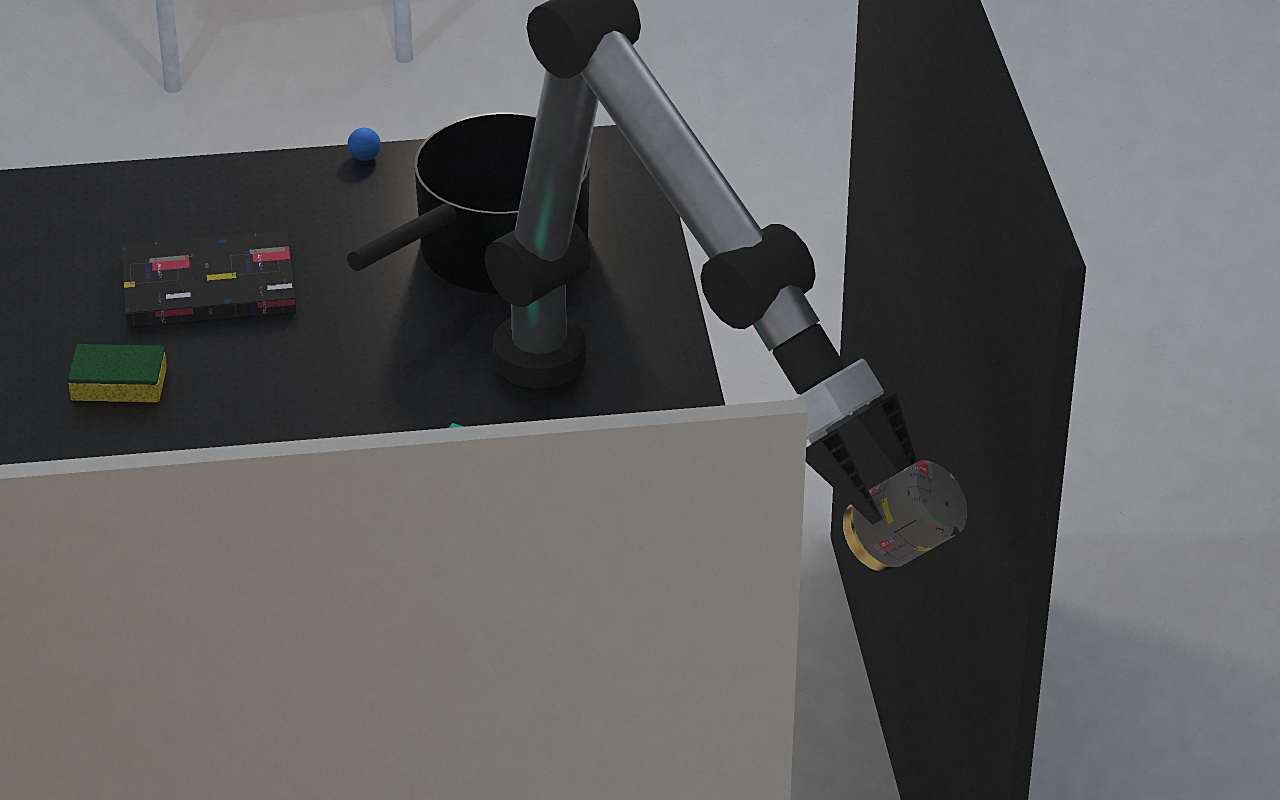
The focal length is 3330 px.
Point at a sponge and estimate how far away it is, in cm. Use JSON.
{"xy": [117, 373], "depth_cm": 362.6}
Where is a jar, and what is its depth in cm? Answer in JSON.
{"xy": [907, 516], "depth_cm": 326.1}
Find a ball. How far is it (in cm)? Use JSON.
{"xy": [364, 144], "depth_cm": 396.7}
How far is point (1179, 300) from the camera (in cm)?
496.2
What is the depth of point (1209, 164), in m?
5.235
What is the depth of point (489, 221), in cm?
372.5
